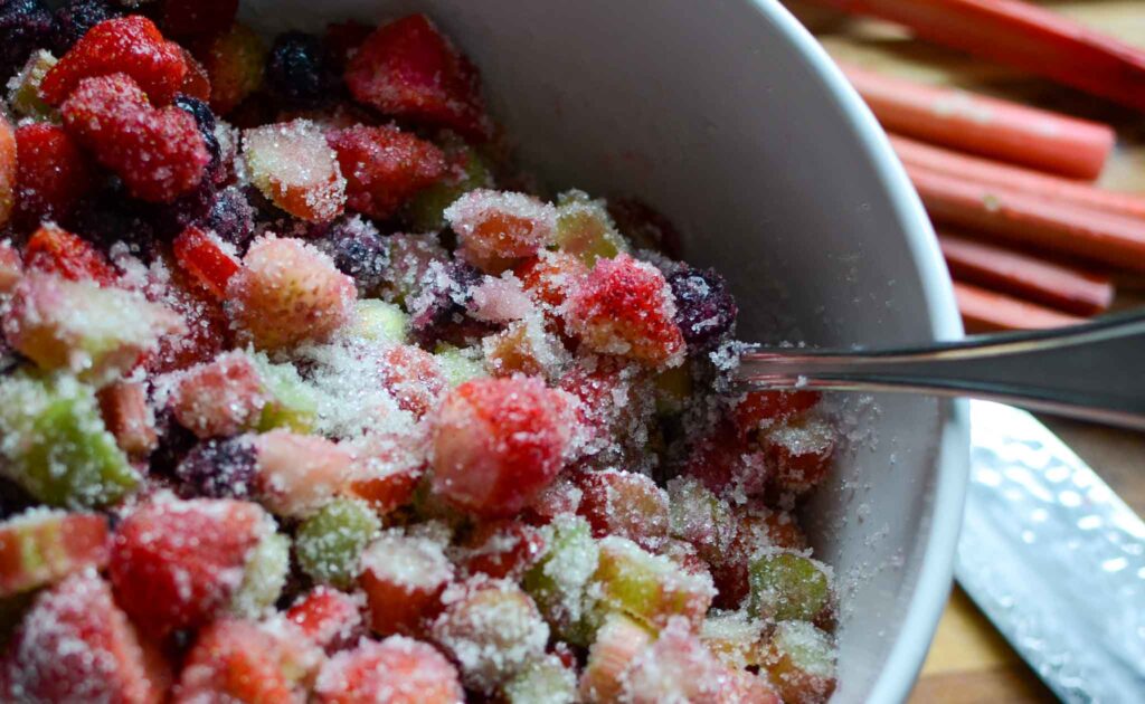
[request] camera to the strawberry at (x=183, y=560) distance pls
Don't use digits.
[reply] Twenty-four centimetres.
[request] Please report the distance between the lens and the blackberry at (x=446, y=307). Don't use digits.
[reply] Thirty centimetres.
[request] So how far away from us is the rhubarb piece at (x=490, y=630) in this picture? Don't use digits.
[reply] Twenty-six centimetres.
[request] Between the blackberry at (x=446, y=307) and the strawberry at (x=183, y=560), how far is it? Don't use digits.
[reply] Eight centimetres.
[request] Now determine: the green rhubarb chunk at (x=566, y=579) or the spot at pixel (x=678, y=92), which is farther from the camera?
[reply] The spot at pixel (x=678, y=92).
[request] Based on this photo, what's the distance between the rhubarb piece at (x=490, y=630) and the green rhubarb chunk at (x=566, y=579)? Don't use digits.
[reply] Two centimetres.
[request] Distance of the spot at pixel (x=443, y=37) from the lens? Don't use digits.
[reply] Thirty-two centimetres.
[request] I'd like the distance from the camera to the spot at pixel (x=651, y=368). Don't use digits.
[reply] Twenty-nine centimetres.
